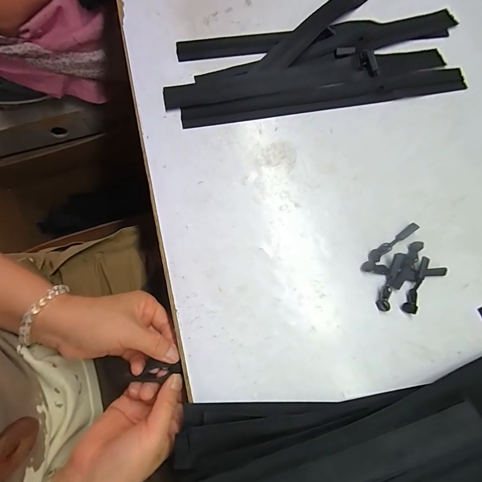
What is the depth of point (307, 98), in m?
0.360
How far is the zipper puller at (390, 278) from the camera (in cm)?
30.9
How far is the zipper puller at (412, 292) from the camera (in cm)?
30.9
